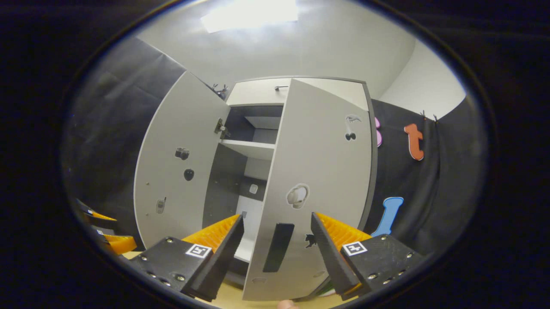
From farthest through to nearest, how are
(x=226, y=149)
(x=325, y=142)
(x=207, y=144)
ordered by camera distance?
(x=226, y=149), (x=207, y=144), (x=325, y=142)

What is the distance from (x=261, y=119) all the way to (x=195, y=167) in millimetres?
368

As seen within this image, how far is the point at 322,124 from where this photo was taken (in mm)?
271

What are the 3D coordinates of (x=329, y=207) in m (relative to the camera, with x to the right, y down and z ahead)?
(0.113, 0.120, 0.258)

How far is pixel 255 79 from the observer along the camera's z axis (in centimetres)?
49.3

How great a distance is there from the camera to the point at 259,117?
57.3 cm

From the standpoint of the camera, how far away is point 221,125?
1.468ft

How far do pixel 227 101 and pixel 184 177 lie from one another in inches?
14.03

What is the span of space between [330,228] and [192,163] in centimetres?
39.2

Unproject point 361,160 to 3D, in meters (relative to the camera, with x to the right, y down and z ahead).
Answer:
(0.210, 0.008, 0.291)

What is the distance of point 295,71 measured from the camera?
51.24 inches

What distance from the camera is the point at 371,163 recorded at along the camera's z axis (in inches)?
11.42

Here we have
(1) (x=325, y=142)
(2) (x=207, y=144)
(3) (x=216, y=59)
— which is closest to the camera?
(1) (x=325, y=142)

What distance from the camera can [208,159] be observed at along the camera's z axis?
422 mm

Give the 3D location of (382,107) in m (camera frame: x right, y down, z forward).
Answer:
(0.673, -0.360, 0.622)

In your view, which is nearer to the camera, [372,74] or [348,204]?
[348,204]

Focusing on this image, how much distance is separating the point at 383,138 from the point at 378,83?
1.259 meters

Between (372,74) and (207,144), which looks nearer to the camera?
(207,144)

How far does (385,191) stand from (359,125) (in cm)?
51.6

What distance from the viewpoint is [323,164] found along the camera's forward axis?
26.2cm

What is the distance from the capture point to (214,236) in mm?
91

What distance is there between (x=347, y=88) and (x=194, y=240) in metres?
0.545

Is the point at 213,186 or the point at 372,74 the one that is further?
the point at 372,74
